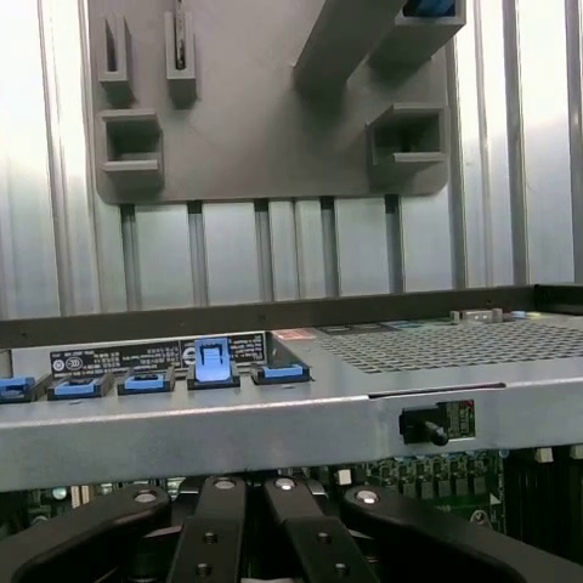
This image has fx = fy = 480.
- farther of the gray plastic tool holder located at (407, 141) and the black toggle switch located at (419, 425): gray plastic tool holder
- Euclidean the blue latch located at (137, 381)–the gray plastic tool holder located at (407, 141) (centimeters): 21.6
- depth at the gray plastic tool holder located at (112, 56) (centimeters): 25.3
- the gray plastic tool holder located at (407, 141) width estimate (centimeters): 4.4
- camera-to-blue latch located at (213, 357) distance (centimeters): 15.5
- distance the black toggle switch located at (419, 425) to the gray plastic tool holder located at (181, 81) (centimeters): 21.3
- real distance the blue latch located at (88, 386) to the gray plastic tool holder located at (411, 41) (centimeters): 24.9
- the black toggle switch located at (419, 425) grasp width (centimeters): 1.2
